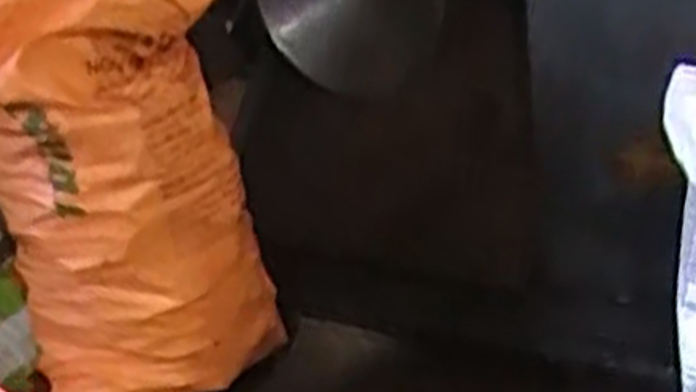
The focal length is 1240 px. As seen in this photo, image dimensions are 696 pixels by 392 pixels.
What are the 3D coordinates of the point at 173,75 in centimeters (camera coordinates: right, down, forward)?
(-24.9, -17.2, 176.4)

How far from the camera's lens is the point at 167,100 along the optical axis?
67.92 inches

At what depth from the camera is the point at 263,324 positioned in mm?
1895

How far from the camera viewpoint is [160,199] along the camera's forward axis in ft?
5.45

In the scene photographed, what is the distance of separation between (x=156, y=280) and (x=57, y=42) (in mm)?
349

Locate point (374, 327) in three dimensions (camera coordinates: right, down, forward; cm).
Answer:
(5.0, 24.4, 228.8)

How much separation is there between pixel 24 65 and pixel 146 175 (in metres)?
0.22

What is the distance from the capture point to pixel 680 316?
1391 millimetres

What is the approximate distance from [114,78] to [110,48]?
47mm

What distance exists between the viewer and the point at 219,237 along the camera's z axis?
5.762 feet

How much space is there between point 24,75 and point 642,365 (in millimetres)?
1138

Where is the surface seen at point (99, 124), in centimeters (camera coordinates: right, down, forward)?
(-33.5, -9.6, 166.1)

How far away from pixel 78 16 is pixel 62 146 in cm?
18.0

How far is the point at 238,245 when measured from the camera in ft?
5.98

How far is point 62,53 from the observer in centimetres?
165.4

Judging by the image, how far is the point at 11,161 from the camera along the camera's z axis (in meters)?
1.72

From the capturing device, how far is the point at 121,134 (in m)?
1.67
